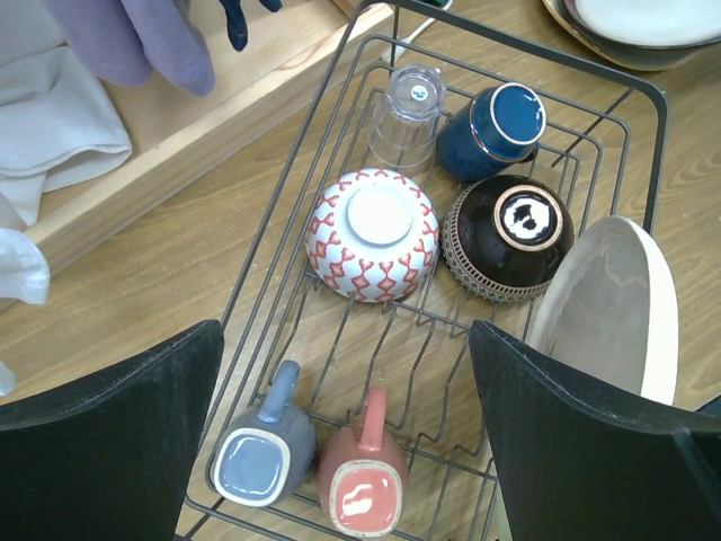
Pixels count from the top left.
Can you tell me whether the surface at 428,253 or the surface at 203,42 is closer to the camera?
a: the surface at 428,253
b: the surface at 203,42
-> b
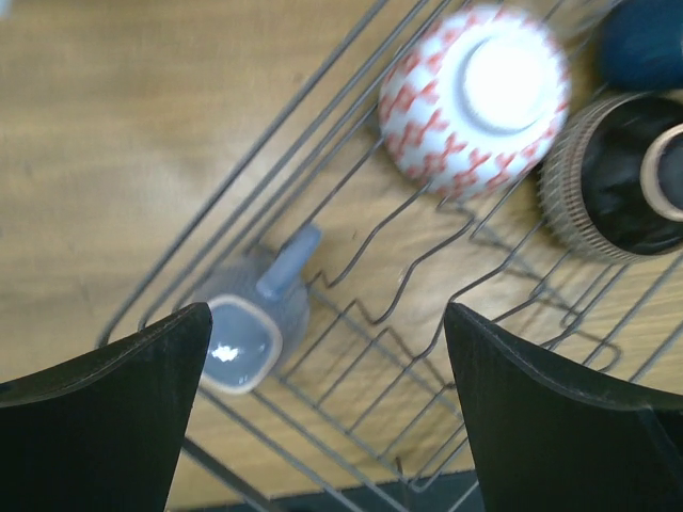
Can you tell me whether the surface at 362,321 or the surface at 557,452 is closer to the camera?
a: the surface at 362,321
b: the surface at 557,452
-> b
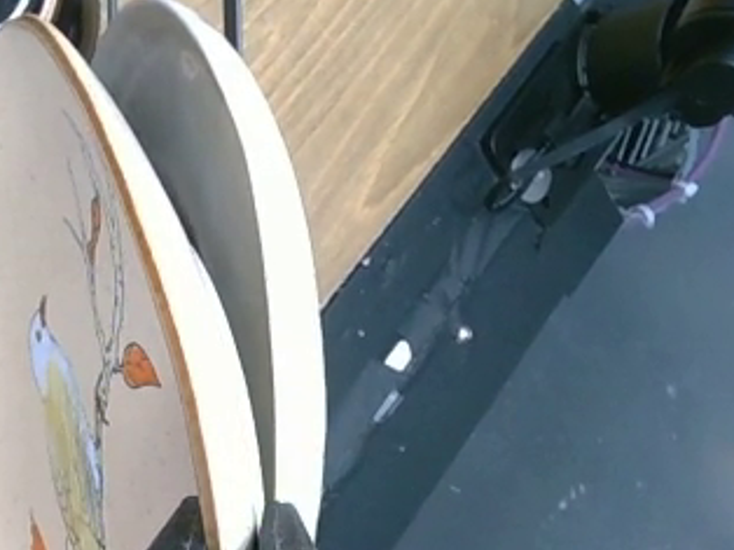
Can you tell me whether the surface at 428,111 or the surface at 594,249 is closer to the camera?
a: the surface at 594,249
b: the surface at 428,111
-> b
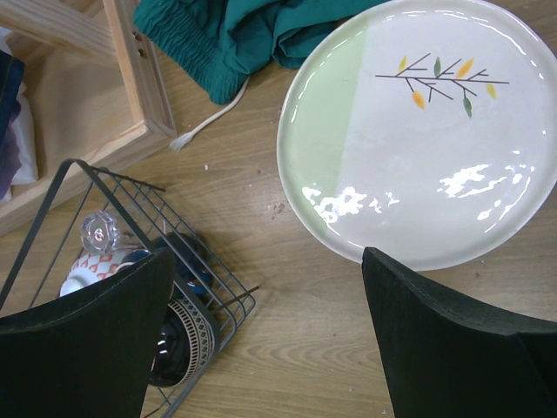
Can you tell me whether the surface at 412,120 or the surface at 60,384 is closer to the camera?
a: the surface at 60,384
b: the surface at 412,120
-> a
